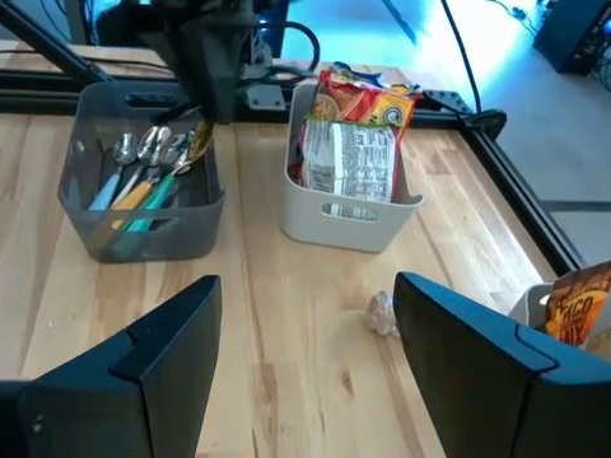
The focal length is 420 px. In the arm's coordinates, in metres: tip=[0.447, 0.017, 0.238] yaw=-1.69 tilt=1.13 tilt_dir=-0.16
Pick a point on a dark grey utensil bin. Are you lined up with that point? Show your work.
Dark grey utensil bin: at (180, 237)
Spot straight below the gripper: below the picture
Error right in the picture ≈ -0.082 m
Error up in the picture ≈ 0.193 m
Picture right, in the arm's axes = (cos(yaw), sin(yaw)) = (cos(-1.69), sin(-1.69)) = (-0.119, -0.993)
Picture up, in the arm's axes = (-sin(yaw), cos(yaw)) = (0.993, -0.119)
Move = error right × picture right + error up × picture up = -0.082 × (-0.119, -0.993) + 0.193 × (0.993, -0.119) = (0.201, 0.058) m
Goal = tip + move = (0.447, 0.017) + (0.201, 0.058) = (0.648, 0.075) m
Distance to move = √(0.201² + 0.058²) = 0.209 m
Lined up (within 0.02 m)? 0.209 ≥ 0.02, so no
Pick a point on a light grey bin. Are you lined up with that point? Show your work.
Light grey bin: at (309, 227)
Spot straight below the gripper: below the picture
Error right in the picture ≈ 0.041 m
Error up in the picture ≈ 0.230 m
Picture right, in the arm's axes = (cos(yaw), sin(yaw)) = (cos(-1.69), sin(-1.69)) = (-0.119, -0.993)
Picture up, in the arm's axes = (-sin(yaw), cos(yaw)) = (0.993, -0.119)
Move = error right × picture right + error up × picture up = 0.041 × (-0.119, -0.993) + 0.230 × (0.993, -0.119) = (0.224, -0.068) m
Goal = tip + move = (0.447, 0.017) + (0.224, -0.068) = (0.671, -0.051) m
Distance to move = √(0.224² + (-0.068)²) = 0.234 m
Lined up (within 0.02 m)? 0.234 ≥ 0.02, so no
